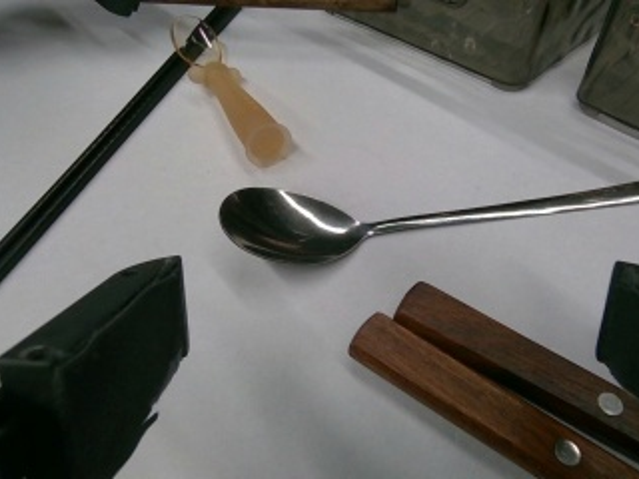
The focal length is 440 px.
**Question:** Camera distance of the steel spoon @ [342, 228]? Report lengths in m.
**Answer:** approximately 0.16 meters

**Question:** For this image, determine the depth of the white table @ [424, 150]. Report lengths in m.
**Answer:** approximately 0.19 meters

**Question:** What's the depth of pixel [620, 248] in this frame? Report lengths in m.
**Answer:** approximately 0.14 meters

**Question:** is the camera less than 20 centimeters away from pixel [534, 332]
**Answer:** yep

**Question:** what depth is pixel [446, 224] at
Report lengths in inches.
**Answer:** approximately 6 inches

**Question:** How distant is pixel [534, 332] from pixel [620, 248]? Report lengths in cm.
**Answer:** approximately 5 centimeters

